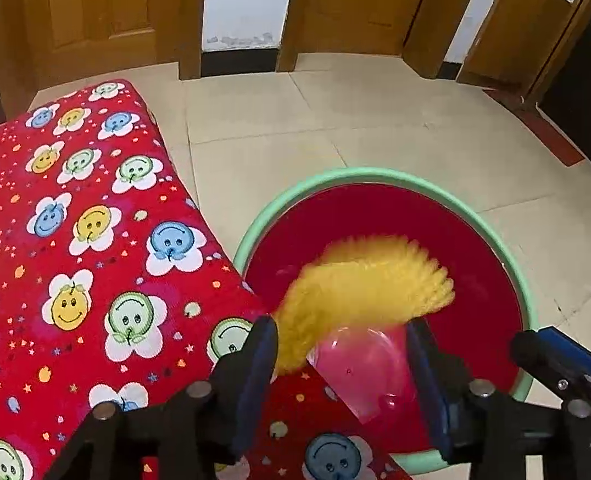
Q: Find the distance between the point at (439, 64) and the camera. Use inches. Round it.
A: 65 in
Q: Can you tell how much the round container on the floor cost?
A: No, I can't tell its price from this photo.
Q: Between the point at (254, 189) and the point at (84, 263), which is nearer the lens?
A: The point at (84, 263)
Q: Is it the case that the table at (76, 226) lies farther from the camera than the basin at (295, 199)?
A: No
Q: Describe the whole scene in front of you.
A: My dark gripper fingers are near a blurry yellow item above a round basin with a red inside and a pale green rim. To the left is a surface covered with a red cloth printed with smiling flowers. Behind them is a beige tiled floor, with brown wooden panels or furniture at the back.
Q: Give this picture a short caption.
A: Gripper holding a blurry yellow item over a basin
